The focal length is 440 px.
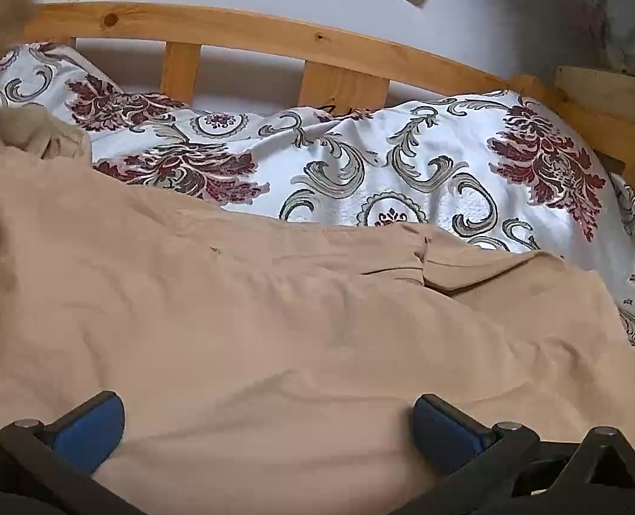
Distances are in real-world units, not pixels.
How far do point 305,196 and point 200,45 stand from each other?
33.7 centimetres

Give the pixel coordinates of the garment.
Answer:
[239, 335]

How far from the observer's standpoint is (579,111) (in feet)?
1.798

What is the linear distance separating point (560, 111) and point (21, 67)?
76.5 centimetres

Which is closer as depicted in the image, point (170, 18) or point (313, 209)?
point (313, 209)

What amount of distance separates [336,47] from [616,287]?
18.07 inches

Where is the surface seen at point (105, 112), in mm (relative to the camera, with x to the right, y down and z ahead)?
(-259, -187, 493)

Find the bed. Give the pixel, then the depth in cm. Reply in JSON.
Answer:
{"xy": [472, 167], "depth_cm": 40.6}

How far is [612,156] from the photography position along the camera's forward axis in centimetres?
46.9

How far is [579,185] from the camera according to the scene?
409 mm

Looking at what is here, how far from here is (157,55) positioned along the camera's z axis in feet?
1.852

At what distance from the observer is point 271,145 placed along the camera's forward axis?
16.94 inches

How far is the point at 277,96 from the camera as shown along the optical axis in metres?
0.611

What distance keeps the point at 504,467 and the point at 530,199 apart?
1.197 feet

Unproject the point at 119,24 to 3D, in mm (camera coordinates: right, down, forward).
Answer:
(-267, -338, 522)

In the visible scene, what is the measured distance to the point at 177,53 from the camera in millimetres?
554

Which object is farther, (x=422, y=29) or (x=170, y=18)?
(x=422, y=29)

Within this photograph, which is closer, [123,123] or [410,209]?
[410,209]

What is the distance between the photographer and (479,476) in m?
0.069
